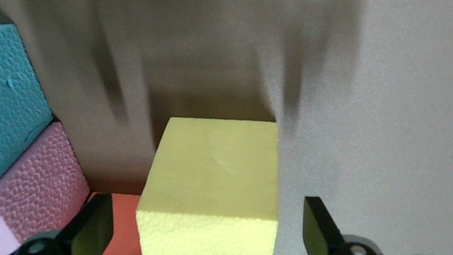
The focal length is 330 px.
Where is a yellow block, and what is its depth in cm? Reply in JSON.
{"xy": [208, 206], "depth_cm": 12.7}
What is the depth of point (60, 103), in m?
0.18
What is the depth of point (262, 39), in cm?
15.3
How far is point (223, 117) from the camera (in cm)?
17.8
